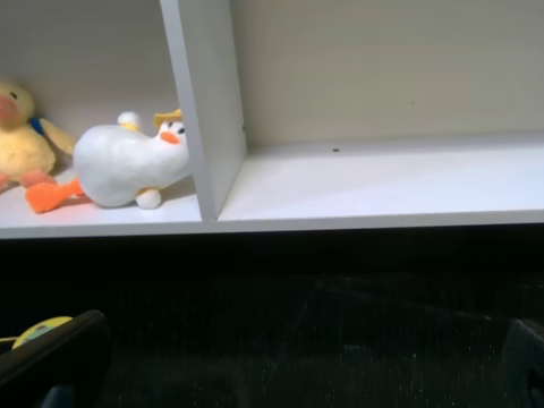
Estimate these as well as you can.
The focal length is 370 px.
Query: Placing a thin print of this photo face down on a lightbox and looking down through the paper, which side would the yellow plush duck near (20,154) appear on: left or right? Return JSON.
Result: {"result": "right"}
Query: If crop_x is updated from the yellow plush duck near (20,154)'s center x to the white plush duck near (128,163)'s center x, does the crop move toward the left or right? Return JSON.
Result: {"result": "right"}
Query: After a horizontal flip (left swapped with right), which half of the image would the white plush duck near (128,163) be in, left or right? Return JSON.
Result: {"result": "right"}
